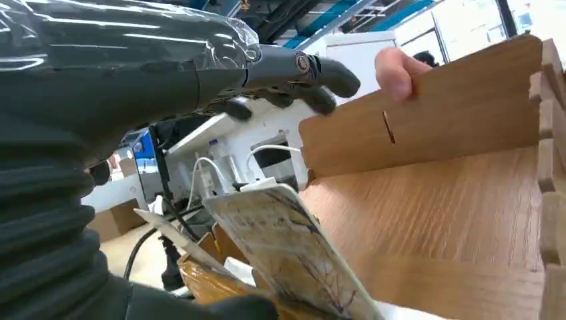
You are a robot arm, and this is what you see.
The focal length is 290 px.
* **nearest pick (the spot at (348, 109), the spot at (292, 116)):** the spot at (348, 109)
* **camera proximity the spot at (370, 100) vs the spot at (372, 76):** the spot at (370, 100)
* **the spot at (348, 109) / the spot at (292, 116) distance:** 49.5 centimetres
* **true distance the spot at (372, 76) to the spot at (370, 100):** 23.9 centimetres
